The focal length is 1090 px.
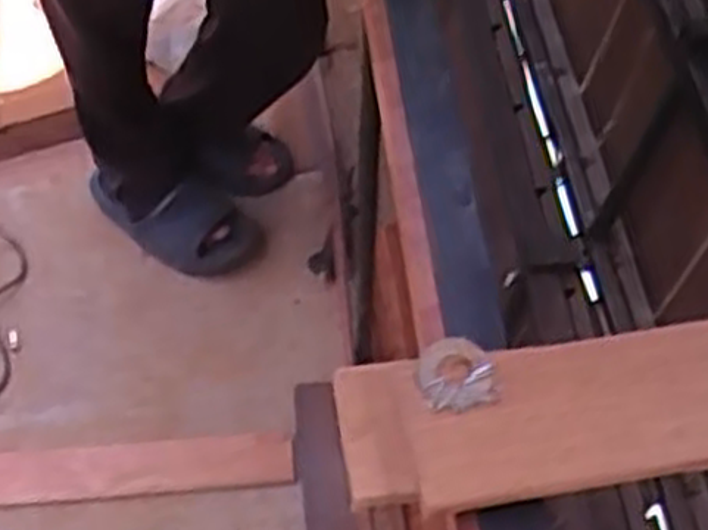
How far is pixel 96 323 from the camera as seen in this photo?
4.897 ft

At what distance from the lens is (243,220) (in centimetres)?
156.1

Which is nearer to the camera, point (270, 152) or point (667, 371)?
point (667, 371)

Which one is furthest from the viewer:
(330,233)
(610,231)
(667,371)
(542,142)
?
(330,233)

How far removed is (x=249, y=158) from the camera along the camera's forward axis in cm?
159.5

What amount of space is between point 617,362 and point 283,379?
3.172 ft

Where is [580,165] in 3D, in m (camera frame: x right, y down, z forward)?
(0.267, -0.118, 1.292)

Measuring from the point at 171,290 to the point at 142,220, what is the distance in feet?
0.350

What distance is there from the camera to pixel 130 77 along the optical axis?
133.5 centimetres

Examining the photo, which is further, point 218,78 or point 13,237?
point 13,237

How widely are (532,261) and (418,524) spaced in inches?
13.26

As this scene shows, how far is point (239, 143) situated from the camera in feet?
5.154

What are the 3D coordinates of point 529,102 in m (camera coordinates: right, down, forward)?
(0.223, -0.208, 1.391)

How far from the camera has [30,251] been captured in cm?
153.5

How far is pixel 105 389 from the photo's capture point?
146.0 cm

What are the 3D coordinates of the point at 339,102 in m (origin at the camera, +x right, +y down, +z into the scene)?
(-0.024, -0.266, 1.774)

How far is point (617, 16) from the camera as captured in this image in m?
1.254

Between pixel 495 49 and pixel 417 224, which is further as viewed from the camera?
pixel 495 49

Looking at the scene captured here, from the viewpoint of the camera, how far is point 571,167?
1.298 m

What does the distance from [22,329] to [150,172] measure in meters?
0.273

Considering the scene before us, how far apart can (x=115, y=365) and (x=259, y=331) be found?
0.199 meters

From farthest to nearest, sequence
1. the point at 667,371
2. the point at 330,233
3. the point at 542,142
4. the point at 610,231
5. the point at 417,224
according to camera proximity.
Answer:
the point at 330,233, the point at 542,142, the point at 610,231, the point at 417,224, the point at 667,371

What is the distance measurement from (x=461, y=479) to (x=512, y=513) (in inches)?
1.35
